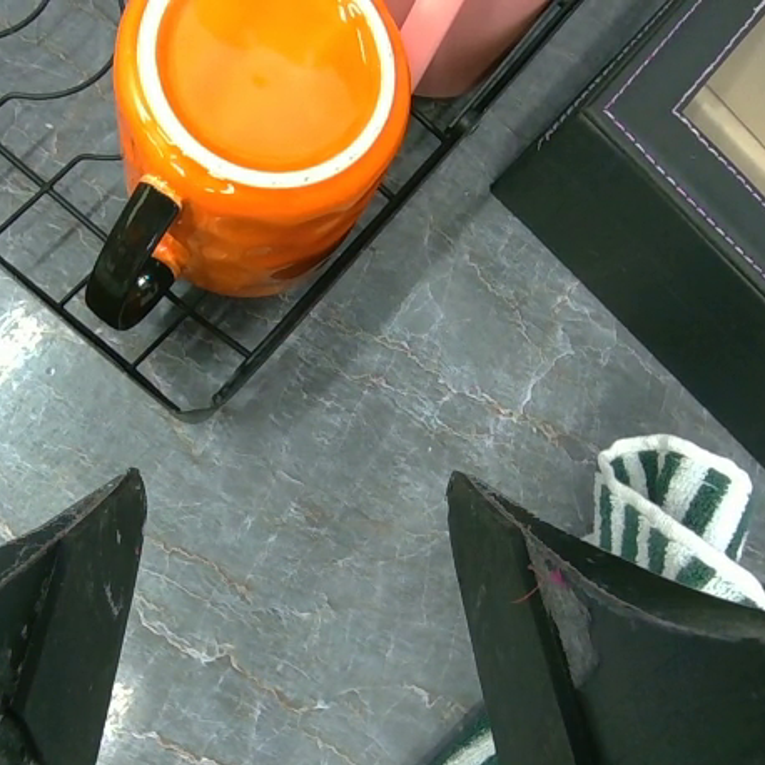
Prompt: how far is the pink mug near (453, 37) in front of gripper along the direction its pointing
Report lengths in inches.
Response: 6.3 in

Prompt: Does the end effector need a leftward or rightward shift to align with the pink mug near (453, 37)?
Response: right

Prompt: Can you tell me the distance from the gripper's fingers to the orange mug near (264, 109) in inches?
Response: 4.1 in

